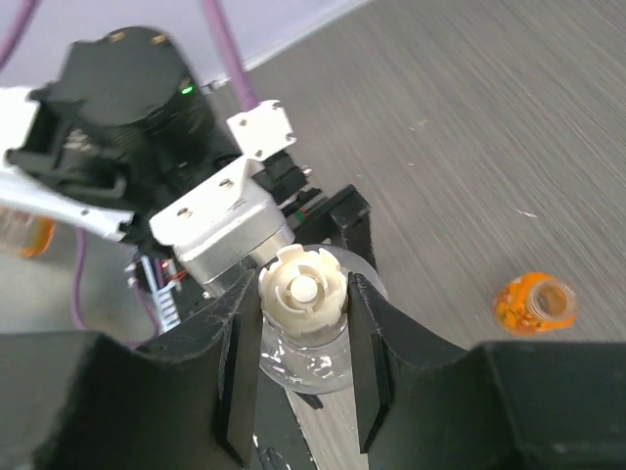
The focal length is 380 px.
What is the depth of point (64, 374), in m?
0.034
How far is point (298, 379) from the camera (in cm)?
17.8
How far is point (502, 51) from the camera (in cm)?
54.8
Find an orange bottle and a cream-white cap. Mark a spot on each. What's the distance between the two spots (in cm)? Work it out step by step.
Orange bottle: at (26, 234), depth ≈ 57.8 cm
Cream-white cap: at (303, 286), depth ≈ 12.8 cm
Difference across the image ≈ 43.6 cm
Depth difference = 57.8 - 12.8 = 45.0 cm
Total distance = √(difference across the image² + depth difference²) = √(43.6² + 45.0²) = 62.7 cm
